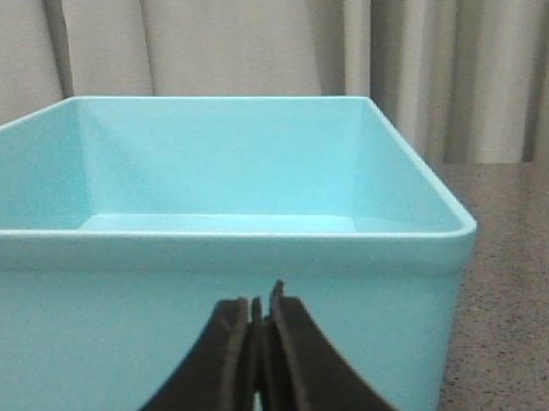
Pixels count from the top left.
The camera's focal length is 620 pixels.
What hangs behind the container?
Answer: A pale, folded curtain
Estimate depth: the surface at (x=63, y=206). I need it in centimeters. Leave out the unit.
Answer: 45.9
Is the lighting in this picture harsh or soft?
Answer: The lighting is soft and fairly even, with no harsh shadows.
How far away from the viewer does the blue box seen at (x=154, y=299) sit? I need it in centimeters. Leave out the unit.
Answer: 21.0
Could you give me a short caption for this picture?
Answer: A gripper points toward an empty light turquoise container on a speckled brown surface.
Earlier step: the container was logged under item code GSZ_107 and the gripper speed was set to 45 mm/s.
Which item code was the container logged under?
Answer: The container was logged under item code GSZ_107.
